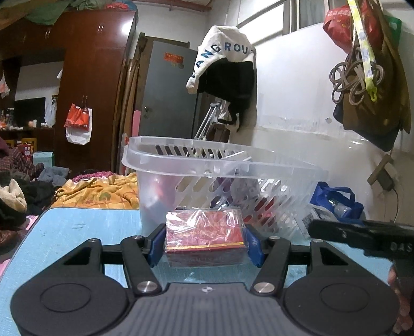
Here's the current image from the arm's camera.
I need to know which is nearer the camera, the red box at pixel column 204, row 238 or the spot at column 177, row 191.
It's the red box at pixel column 204, row 238.
Work out how far the spot at column 138, row 229 is from the camera's viewpoint. Give it in meters.
It's 0.28 meters away.
What's the distance from my viewpoint to the spot at column 122, row 97, in meters?
About 2.37 meters from the camera.
How far are the spot at column 138, row 229 and the spot at column 177, row 191 from each other, in meters?
I get 0.13 meters.
